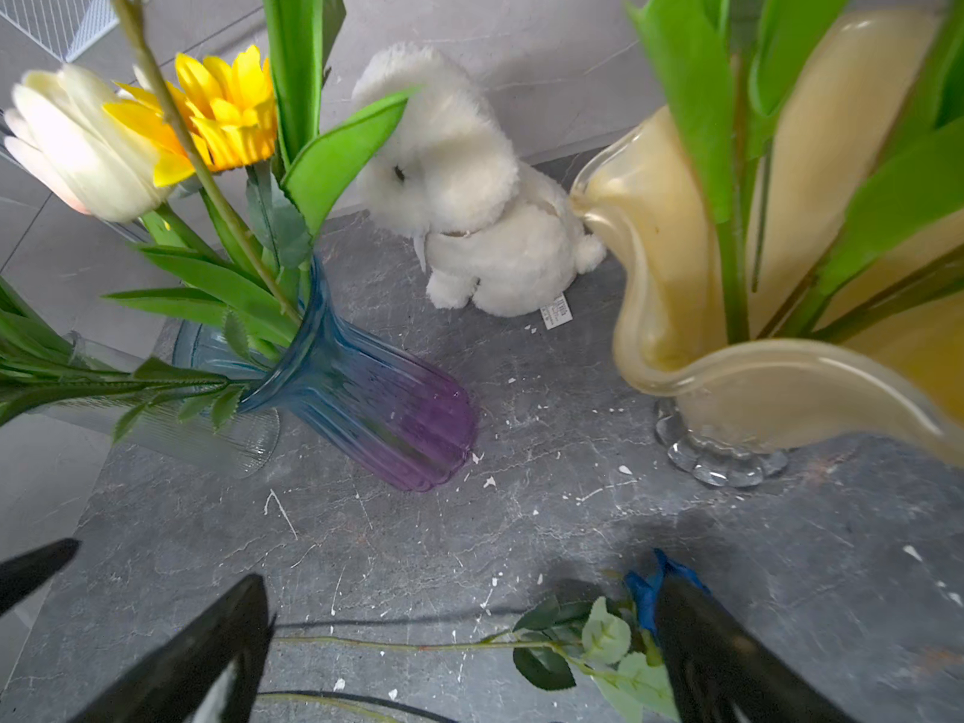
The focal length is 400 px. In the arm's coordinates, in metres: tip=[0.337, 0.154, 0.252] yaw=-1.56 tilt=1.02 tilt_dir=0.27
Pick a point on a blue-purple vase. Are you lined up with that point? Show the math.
Blue-purple vase: at (363, 401)
Spot straight below the gripper: (596, 599)
Offset right in the picture ≈ -0.114 m
Offset up in the picture ≈ 0.102 m
Picture right, in the arm's axes = (cos(yaw), sin(yaw)) = (cos(-1.56), sin(-1.56)) = (0.011, -1.000)
Picture up, in the arm's axes = (-sin(yaw), cos(yaw)) = (1.000, 0.011)
Move = offset right * picture right + offset up * picture up = -0.114 * (0.011, -1.000) + 0.102 * (1.000, 0.011) = (0.101, 0.115) m
Goal = tip + move = (0.337, 0.154) + (0.101, 0.115) = (0.438, 0.269) m
Length of the move = sqrt(0.101^2 + 0.115^2) = 0.153 m
Lined up (within 0.02 m)? 0.153 >= 0.02, so no
